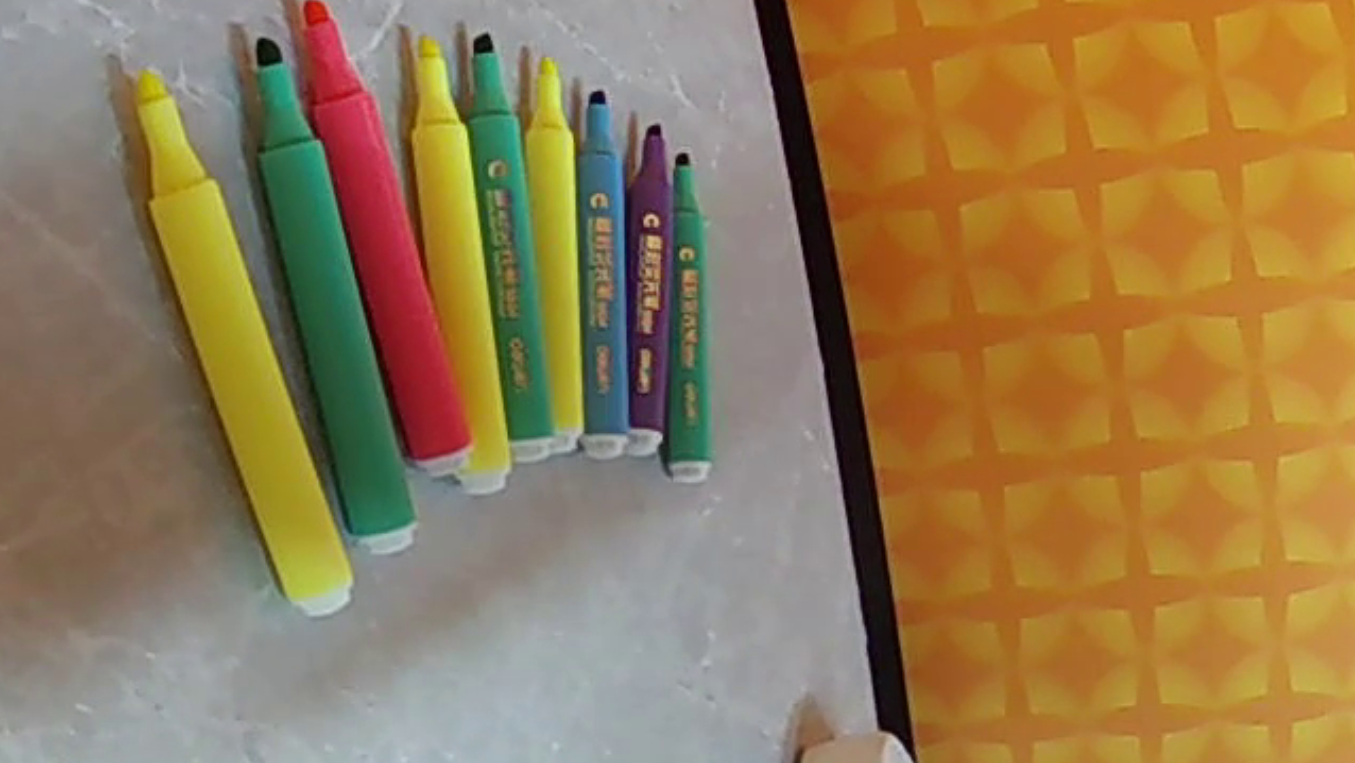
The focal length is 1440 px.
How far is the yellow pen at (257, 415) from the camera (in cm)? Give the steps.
Physical size ≈ 12.3 cm
Edges: (140, 73), (325, 612)
Apparent size = √((325 - 140)² + (612 - 73)²) = 570 px
Distance = focal length × physical size / apparent size = 1440 × 12.3 / 570 = 31.1 cm
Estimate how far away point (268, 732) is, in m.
0.306
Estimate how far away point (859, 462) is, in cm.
74.0
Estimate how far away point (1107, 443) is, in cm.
71.1
